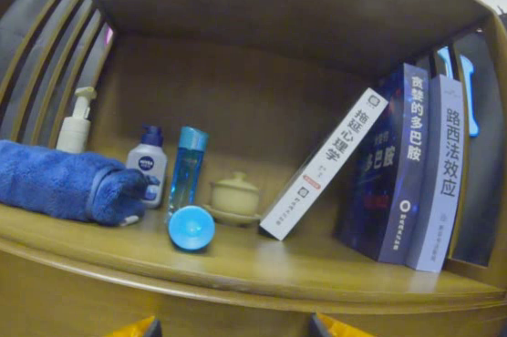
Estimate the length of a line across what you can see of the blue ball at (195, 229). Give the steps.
Real size ~ 3.4 cm
Edge pixels: (168, 229), (215, 229)
Size in pixels = 215 - 168 = 47 px
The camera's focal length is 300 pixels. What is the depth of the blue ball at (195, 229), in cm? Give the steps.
Distance = focal length * real size / size in pixels = 300 * 3.4 / 47 = 21.7 cm
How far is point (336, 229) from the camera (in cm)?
49.5
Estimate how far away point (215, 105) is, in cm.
49.9
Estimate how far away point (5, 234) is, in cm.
14.2
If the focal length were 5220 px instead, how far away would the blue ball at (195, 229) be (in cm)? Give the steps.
Distance = focal length * real size / size in pixels = 5220 * 3.4 / 47 = 377.6 cm
